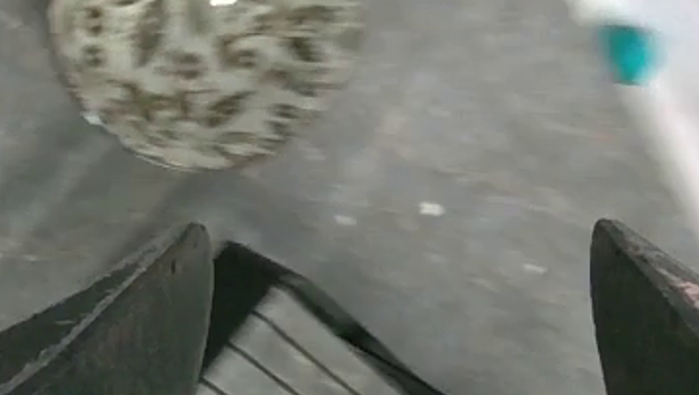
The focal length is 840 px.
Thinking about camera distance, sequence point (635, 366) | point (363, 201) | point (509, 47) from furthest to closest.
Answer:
point (509, 47) > point (363, 201) > point (635, 366)

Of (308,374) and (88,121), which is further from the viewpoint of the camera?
(308,374)

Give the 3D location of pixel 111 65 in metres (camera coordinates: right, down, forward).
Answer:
(-0.087, -0.049, 0.315)

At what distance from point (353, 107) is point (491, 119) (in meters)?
0.10

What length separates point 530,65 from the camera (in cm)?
46.4

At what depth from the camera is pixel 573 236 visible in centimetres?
52.1

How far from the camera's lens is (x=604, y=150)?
0.52m

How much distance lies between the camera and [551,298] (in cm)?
52.1

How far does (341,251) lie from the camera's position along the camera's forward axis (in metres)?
0.41

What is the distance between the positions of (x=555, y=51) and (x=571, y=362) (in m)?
0.21

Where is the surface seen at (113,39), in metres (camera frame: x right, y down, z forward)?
(-0.087, -0.059, 0.316)

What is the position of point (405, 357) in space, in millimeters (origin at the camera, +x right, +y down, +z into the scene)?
(31, 85, 457)

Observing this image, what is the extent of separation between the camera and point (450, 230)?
455 millimetres

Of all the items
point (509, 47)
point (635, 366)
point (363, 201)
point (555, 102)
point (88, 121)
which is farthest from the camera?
point (555, 102)

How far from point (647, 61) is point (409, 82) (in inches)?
7.46

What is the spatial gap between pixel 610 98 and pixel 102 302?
455 millimetres

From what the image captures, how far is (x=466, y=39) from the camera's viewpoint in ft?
1.42

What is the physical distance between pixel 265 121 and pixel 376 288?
142 mm

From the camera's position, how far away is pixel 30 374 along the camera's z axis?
0.283 feet

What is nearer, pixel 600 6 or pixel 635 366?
pixel 635 366

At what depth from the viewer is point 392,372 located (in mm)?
453

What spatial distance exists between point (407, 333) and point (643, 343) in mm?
345

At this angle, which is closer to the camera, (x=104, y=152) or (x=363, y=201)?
(x=104, y=152)
